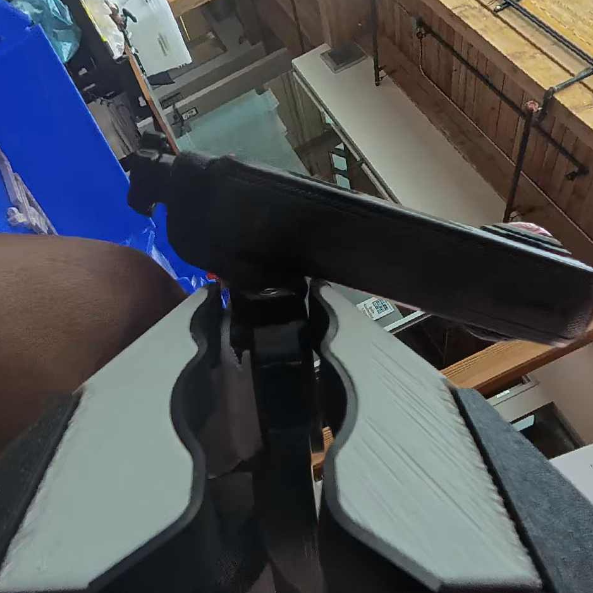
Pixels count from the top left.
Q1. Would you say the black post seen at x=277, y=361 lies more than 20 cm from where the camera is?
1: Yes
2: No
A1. 2

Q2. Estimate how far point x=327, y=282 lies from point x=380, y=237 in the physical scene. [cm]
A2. 2 cm

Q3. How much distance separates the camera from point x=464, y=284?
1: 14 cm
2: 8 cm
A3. 1

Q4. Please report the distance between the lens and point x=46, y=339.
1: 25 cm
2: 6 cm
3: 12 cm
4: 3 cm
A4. 3

